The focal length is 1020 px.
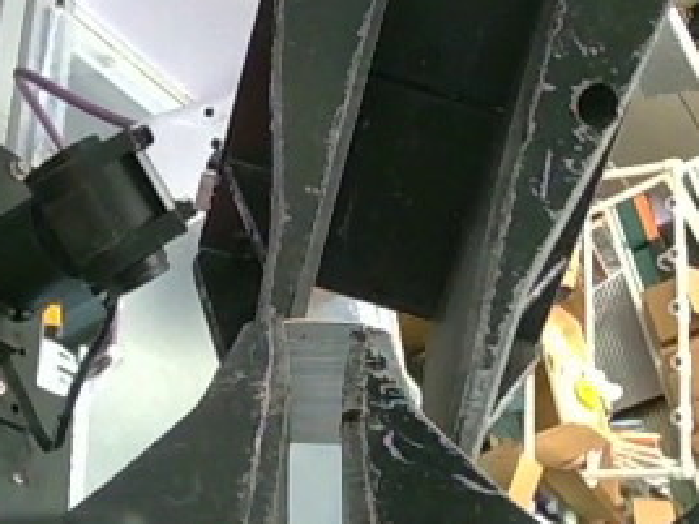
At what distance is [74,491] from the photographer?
0.084 meters

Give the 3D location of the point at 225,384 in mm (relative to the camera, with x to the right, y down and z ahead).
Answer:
(-14, 14, 116)

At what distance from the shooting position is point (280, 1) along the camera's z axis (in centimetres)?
18.3

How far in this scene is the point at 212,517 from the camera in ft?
0.269

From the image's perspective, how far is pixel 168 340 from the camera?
0.784 metres

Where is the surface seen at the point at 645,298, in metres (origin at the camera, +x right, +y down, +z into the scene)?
(1.188, 0.143, 4.129)

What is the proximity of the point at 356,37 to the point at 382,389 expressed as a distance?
0.085m

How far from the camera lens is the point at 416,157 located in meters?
0.213

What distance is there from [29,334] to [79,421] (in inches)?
2.65

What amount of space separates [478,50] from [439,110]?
0.57 inches

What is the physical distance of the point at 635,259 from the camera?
422.4 centimetres

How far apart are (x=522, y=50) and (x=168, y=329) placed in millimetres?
622

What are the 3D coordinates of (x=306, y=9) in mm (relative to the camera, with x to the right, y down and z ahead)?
(-8, -46, 183)

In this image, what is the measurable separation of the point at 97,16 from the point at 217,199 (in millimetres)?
718

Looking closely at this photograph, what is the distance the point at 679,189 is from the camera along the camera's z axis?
13.336 ft

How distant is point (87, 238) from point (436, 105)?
39.3cm

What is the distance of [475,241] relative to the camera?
0.189m

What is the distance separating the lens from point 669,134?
417.8cm
